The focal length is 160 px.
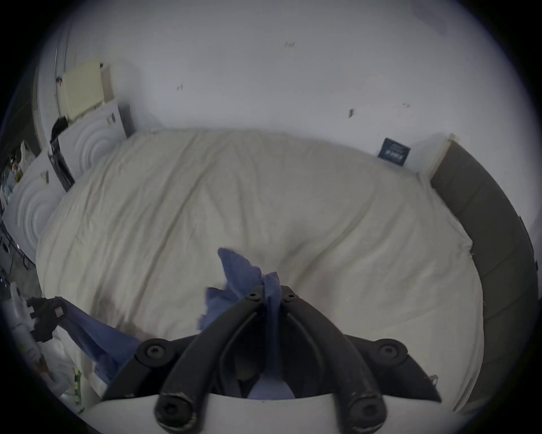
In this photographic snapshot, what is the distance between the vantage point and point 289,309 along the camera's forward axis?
0.077 meters

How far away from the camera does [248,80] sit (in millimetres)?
605

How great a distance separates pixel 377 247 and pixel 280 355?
347 millimetres

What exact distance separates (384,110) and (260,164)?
67.7 centimetres

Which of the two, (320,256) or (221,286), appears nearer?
(221,286)

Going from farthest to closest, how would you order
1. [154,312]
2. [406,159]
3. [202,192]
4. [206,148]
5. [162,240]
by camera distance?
[406,159] > [206,148] > [202,192] > [162,240] > [154,312]

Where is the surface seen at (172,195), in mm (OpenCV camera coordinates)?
(-274, -60, 388)

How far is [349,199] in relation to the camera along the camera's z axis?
1.394 ft

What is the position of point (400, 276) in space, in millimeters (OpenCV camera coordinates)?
(294, 134, 269)

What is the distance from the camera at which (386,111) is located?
531mm

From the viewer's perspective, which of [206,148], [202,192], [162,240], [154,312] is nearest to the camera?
[154,312]

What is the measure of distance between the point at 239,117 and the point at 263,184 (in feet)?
1.903

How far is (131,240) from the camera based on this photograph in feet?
0.944

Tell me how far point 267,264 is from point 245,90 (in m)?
0.823

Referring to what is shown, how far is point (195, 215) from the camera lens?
0.349 m

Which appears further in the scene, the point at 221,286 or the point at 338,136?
the point at 338,136

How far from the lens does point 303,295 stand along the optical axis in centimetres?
25.2

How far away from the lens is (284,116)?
0.711 metres

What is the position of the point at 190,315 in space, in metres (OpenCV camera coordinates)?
(-0.138, 0.168, 0.218)

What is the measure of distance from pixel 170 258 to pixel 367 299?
0.395m

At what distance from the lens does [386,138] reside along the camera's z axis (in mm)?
627

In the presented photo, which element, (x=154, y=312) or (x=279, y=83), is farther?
(x=279, y=83)
